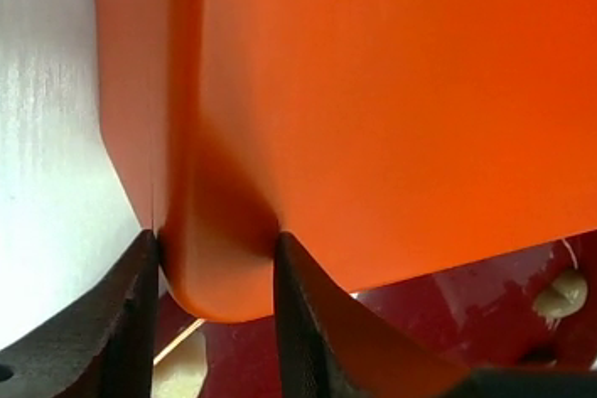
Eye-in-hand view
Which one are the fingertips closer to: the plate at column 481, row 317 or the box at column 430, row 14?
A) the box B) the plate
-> A) the box
